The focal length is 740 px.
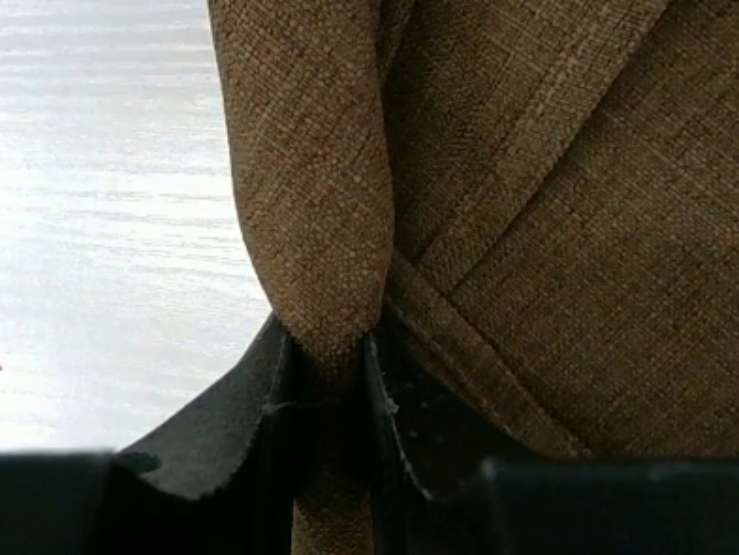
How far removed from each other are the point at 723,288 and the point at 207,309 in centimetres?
10.1

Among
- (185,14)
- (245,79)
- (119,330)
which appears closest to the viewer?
(245,79)

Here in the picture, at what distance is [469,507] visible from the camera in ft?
0.140

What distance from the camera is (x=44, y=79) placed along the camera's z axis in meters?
0.157

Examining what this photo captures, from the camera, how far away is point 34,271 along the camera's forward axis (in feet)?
0.552

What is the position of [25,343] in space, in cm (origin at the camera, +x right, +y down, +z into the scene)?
(-8.2, 1.6, 17.3)

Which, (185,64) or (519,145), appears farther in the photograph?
(185,64)

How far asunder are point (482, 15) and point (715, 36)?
0.119ft

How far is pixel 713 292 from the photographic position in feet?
0.405

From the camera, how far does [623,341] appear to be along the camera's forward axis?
0.129 m

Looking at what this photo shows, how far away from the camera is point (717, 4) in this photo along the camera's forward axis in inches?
4.41

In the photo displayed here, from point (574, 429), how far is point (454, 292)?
3.3cm

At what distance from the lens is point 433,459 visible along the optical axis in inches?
3.28

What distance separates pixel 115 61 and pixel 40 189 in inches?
1.38

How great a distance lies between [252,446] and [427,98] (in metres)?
0.070

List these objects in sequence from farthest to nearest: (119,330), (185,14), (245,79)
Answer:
1. (119,330)
2. (185,14)
3. (245,79)

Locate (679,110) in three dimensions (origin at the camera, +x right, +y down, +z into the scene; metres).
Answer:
(0.050, -0.027, 0.118)

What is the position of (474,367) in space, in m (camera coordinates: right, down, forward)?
(0.019, 0.016, 0.134)

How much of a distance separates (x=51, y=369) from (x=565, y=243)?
0.399 feet

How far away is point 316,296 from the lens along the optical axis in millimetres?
122

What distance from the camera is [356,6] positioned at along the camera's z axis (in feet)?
0.373

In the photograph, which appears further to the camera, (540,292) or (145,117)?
(145,117)

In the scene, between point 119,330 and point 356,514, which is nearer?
point 356,514
